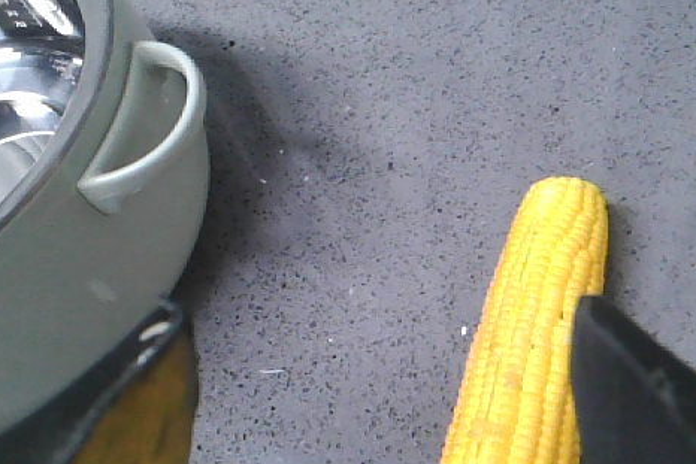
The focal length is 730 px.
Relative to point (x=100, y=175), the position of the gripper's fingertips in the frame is lower.
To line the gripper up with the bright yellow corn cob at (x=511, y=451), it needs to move 5.1 cm right.
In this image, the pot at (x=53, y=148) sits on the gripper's left.
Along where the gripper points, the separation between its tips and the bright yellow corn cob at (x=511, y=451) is 11.9 cm.
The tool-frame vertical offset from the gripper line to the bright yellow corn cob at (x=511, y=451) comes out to 13.1 cm down.
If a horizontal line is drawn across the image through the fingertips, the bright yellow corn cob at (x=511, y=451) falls below it.
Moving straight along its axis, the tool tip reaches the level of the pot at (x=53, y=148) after 15.8 cm.
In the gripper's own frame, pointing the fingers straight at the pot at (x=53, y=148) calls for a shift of 11.9 cm left and 2.3 cm down.
